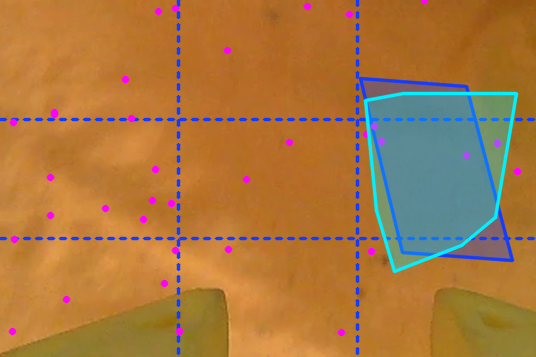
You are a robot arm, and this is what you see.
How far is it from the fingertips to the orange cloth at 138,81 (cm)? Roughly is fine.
13 cm

